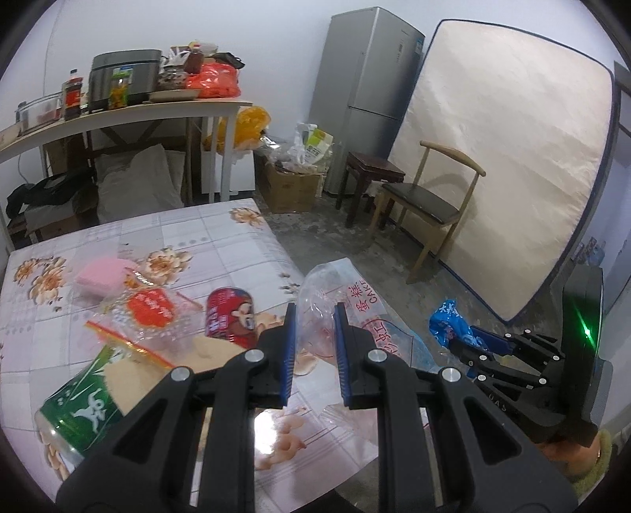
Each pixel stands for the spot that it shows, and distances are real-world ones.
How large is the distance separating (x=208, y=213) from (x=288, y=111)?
181.0cm

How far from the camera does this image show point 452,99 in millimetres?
1234

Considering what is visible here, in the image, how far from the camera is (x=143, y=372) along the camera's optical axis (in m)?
0.163

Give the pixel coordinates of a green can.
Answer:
(83, 410)

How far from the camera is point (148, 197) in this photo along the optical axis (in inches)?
41.47

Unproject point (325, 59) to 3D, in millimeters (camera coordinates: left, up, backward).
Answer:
(-75, 1670, -1624)

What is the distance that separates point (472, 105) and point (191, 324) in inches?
70.47

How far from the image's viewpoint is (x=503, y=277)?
1115 millimetres

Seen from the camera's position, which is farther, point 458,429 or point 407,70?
point 407,70

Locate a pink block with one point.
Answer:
[103,272]

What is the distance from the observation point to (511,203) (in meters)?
1.045

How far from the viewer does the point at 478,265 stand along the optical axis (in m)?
1.252

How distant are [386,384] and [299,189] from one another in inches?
60.05

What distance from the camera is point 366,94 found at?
1472 mm

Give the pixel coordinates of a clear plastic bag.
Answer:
(335, 292)

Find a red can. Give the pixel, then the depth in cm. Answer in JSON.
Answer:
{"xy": [231, 316], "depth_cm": 24.9}

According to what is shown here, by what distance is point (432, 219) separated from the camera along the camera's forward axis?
1.028 meters

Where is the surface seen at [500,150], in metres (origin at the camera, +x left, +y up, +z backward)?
(-1.097, 0.604, -1.049)

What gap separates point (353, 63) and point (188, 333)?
1.901 m

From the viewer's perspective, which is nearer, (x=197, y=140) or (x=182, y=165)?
(x=182, y=165)

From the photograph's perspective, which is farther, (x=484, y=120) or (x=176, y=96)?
(x=484, y=120)
